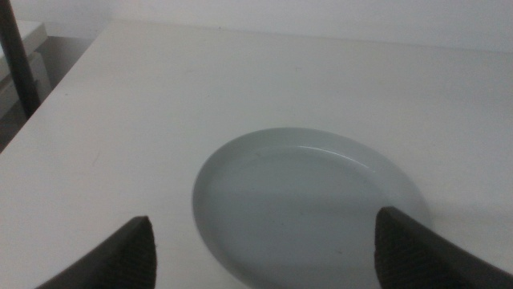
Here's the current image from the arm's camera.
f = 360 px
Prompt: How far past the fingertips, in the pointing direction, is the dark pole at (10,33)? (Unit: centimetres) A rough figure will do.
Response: approximately 28 cm

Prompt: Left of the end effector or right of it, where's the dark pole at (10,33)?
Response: left

